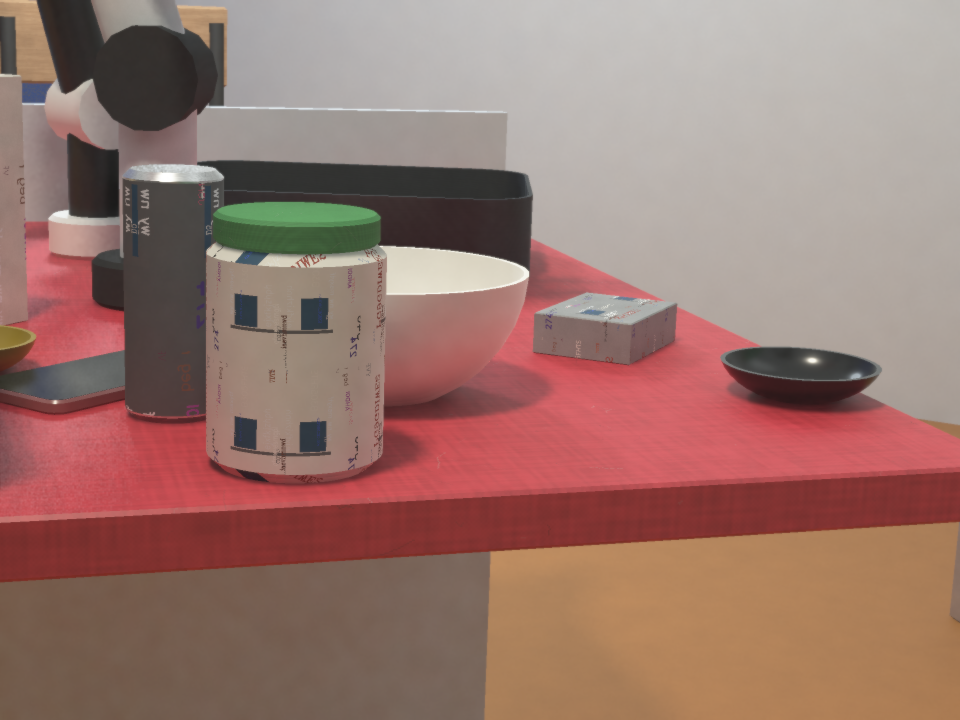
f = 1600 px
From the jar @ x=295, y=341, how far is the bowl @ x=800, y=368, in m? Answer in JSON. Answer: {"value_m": 0.391}
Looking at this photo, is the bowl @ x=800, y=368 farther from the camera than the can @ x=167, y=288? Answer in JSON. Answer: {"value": true}
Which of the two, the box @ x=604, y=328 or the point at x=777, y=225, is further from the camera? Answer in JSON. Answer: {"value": "point at x=777, y=225"}
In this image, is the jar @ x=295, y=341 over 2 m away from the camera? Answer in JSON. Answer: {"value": false}
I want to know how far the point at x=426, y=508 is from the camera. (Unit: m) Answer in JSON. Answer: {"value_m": 0.746}
